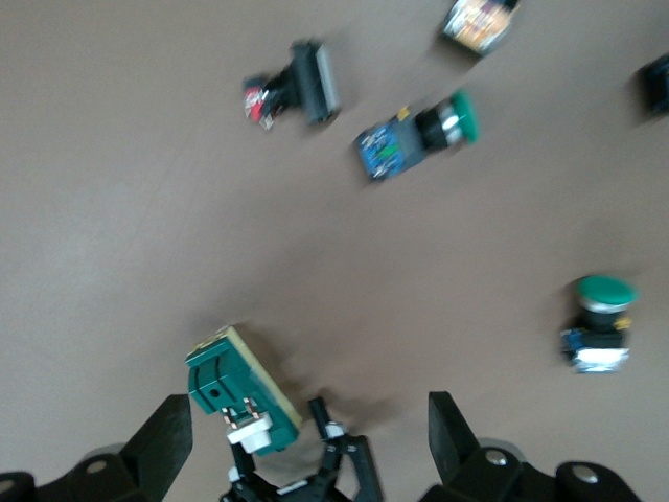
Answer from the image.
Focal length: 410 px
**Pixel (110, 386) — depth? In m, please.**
0.391 m from the camera.

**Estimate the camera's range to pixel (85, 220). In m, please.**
It's 0.333 m away.

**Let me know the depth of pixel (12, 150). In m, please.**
Around 0.315 m.

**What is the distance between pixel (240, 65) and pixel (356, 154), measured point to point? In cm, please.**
Estimated: 10.4 cm.

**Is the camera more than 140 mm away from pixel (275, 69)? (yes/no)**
yes

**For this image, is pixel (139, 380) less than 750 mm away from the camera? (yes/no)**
yes

